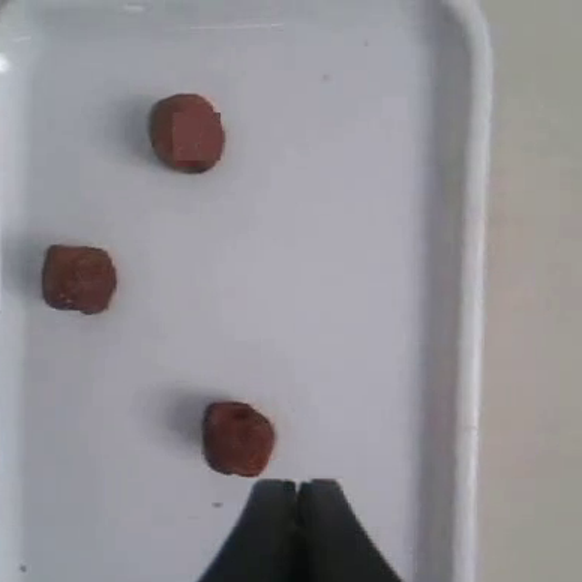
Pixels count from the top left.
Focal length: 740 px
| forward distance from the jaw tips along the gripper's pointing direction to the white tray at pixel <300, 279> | 5.8in |
